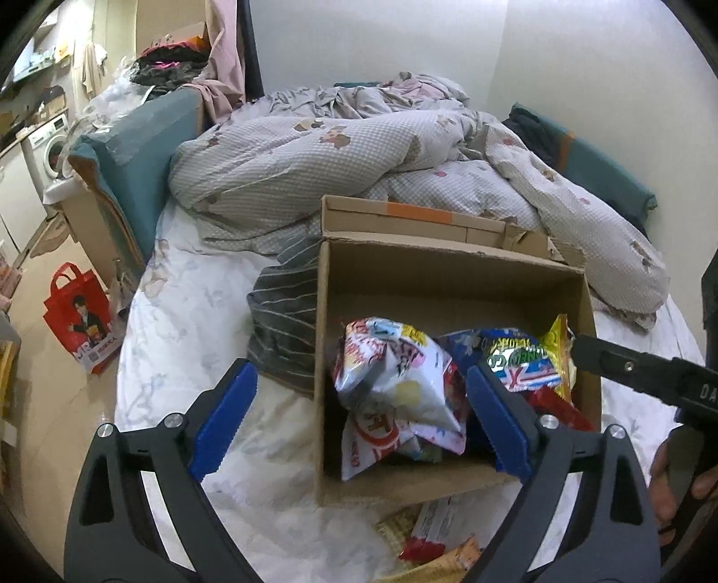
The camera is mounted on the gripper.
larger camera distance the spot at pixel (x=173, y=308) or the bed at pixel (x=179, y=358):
The spot at pixel (x=173, y=308)
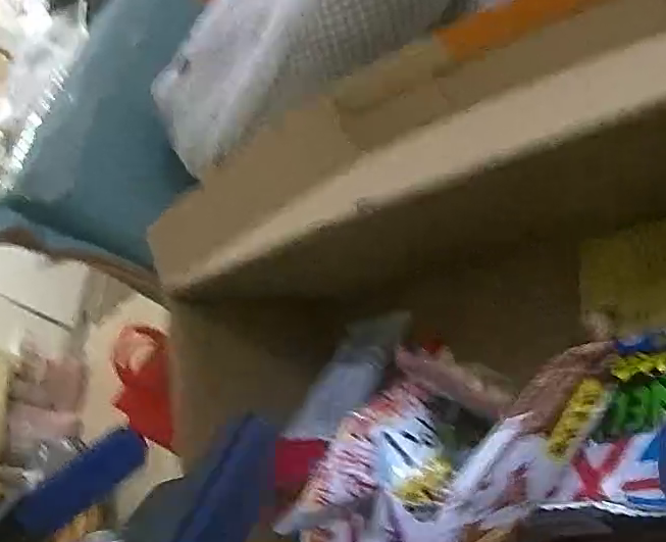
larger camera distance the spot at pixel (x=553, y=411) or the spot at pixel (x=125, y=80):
The spot at pixel (x=125, y=80)
